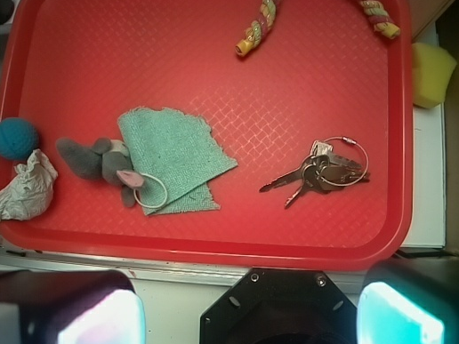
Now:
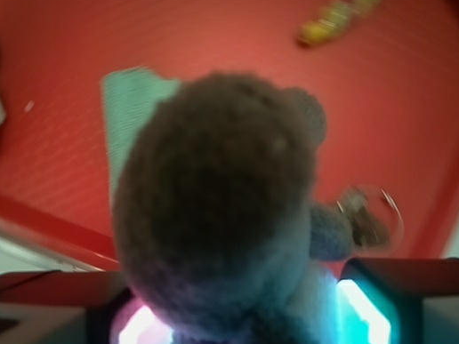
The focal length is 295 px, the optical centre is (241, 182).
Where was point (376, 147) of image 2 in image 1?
[321, 106]
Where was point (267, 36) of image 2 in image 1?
[215, 62]
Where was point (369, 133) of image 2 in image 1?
[312, 99]
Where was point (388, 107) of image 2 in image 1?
[318, 76]
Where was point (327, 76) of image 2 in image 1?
[266, 71]
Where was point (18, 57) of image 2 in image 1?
[56, 131]
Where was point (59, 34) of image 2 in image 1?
[79, 108]
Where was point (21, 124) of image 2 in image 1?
[69, 175]
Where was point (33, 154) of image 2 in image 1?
[82, 193]
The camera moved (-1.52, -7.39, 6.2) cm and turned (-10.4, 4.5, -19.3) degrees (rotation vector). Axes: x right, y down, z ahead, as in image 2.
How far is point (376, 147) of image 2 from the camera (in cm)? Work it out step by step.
Match in image 1: (321, 106)
Lens distortion: small
Without the rotation = (321, 106) rotated by (10.4, -4.5, 19.3) degrees = (331, 78)
Parallax in y = 78 - 147 = -69 px
Pixels from centre = 78 - 182 = -104 px
Depth = (focal length × move down - pixels from centre × move ahead) / parallax = (295 × (-7.39) - (-104) × 6.2) / (-69) = (-2180.05 - (-644.8)) / (-69) = -1535.25 / (-69) = 22.2 cm
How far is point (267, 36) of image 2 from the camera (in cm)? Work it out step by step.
Match in image 1: (215, 62)
Lens distortion: small
Without the rotation = (215, 62) rotated by (10.4, -4.5, 19.3) degrees = (243, -12)
Parallax in y = -12 - 36 = -48 px
Pixels from centre = -12 - 182 = -194 px
Depth = (focal length × move down - pixels from centre × move ahead) / parallax = (295 × (-7.39) - (-194) × 6.2) / (-48) = (-2180.05 - (-1202.8)) / (-48) = -977.25 / (-48) = 20.4 cm
